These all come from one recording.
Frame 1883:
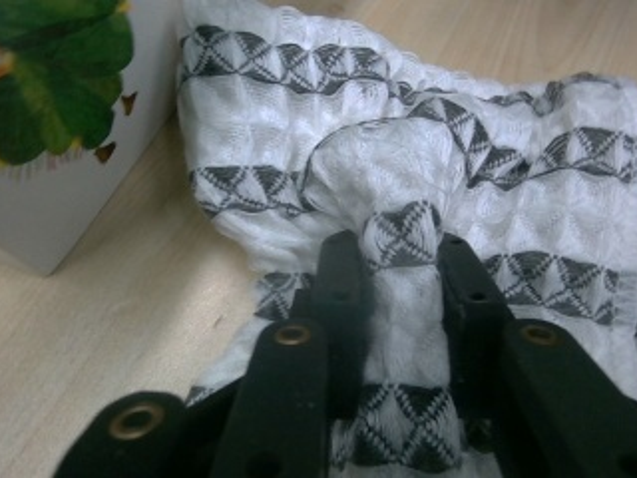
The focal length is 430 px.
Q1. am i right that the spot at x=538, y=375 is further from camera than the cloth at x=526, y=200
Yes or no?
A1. no

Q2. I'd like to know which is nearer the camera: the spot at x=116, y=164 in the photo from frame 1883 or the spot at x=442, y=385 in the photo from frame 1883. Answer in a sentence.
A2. That would be the spot at x=442, y=385 in the photo from frame 1883.

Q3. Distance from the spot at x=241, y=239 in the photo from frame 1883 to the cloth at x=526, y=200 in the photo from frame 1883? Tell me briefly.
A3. About 6.4 cm, straight-line.

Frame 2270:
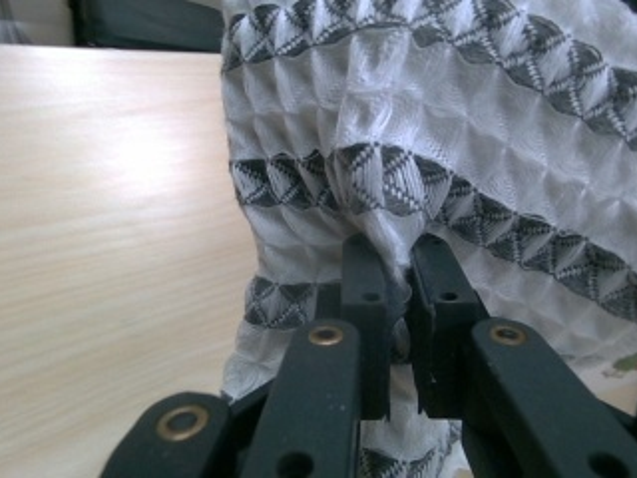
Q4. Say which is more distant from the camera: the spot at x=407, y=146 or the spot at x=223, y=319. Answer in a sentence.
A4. The spot at x=223, y=319 is the farther one.

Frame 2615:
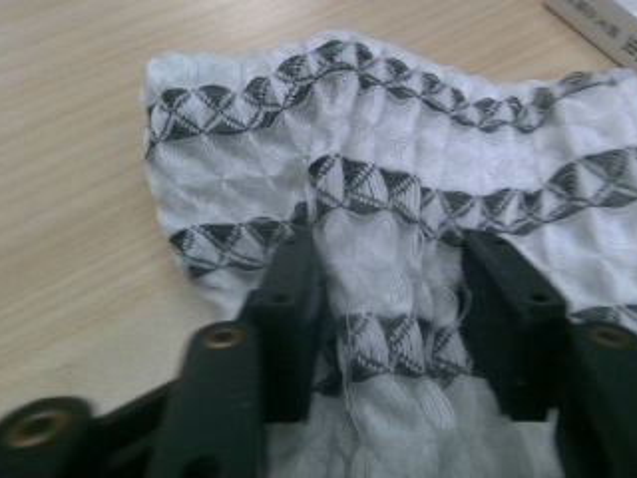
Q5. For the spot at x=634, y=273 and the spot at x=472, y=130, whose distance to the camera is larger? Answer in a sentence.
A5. The spot at x=472, y=130 is the farther one.

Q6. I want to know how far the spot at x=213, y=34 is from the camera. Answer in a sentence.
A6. It's roughly 15.6 cm from the lens.

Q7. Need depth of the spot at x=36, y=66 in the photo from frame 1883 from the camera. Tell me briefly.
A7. Estimated at 8.6 cm.

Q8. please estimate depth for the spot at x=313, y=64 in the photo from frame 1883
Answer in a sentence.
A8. It's 9.8 cm away.

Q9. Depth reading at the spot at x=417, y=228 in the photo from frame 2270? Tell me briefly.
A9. 9.5 cm, roughly.

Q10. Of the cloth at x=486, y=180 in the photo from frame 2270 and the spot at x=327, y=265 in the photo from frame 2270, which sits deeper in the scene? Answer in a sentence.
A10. The spot at x=327, y=265 in the photo from frame 2270 is further.

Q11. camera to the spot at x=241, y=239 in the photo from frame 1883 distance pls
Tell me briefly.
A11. 9.6 cm.

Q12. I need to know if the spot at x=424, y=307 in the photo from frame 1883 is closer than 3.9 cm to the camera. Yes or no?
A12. no

